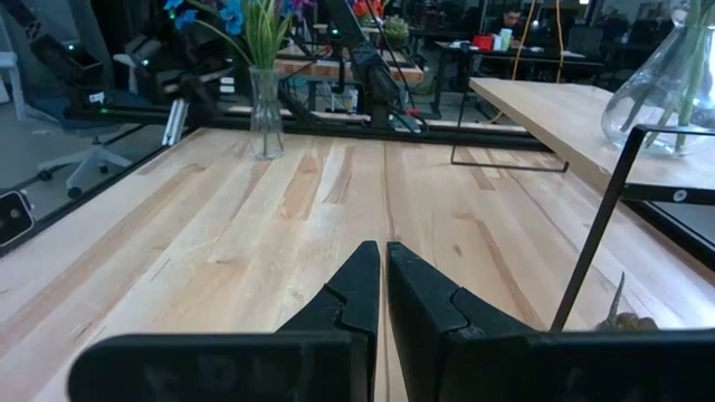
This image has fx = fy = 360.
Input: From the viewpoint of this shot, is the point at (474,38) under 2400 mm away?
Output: No.
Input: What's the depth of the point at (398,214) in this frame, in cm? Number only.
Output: 47.1
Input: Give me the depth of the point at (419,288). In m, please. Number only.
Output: 0.074
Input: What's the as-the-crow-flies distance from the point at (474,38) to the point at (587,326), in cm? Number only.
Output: 453.4
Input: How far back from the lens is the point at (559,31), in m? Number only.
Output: 4.186
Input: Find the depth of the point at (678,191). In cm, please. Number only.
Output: 21.8
